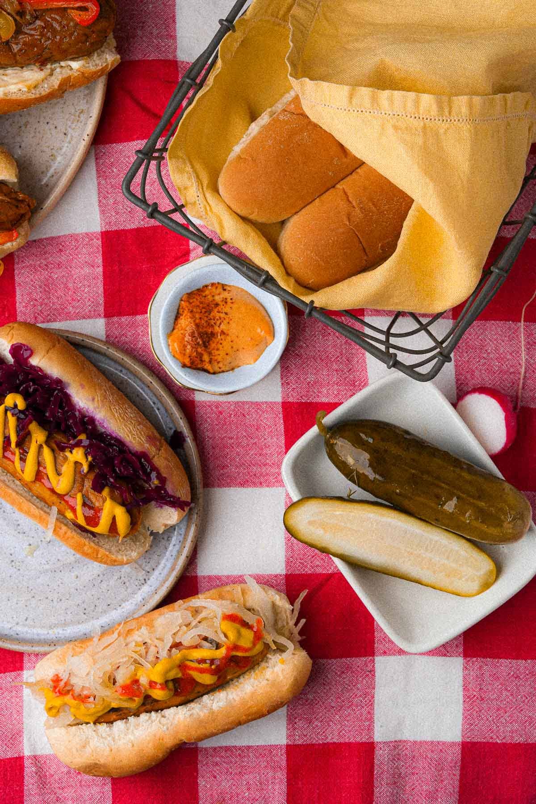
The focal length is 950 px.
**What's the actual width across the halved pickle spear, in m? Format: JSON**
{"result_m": 0.033}

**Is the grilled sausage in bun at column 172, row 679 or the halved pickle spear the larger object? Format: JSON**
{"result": "grilled sausage in bun"}

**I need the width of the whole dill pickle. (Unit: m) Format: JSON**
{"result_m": 0.036}

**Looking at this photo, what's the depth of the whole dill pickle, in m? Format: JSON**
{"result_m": 0.494}

